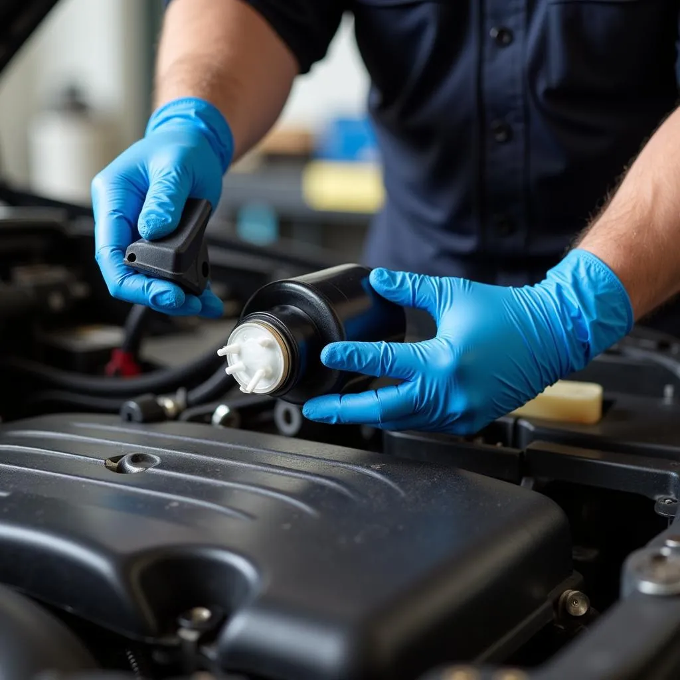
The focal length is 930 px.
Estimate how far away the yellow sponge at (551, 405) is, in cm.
82.4
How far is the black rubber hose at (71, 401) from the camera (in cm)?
102.6
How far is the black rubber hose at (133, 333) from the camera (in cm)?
101.0
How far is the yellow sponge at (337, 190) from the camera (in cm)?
343.2
